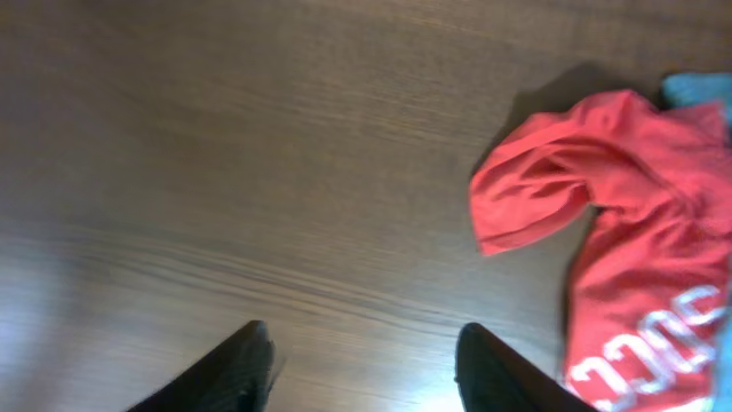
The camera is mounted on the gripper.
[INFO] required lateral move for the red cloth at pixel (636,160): right
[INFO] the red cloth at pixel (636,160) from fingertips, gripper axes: 9.0 inches right, then 0.9 inches down, then 8.9 inches forward
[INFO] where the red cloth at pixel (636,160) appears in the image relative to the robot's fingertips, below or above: above
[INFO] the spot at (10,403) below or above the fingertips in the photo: below
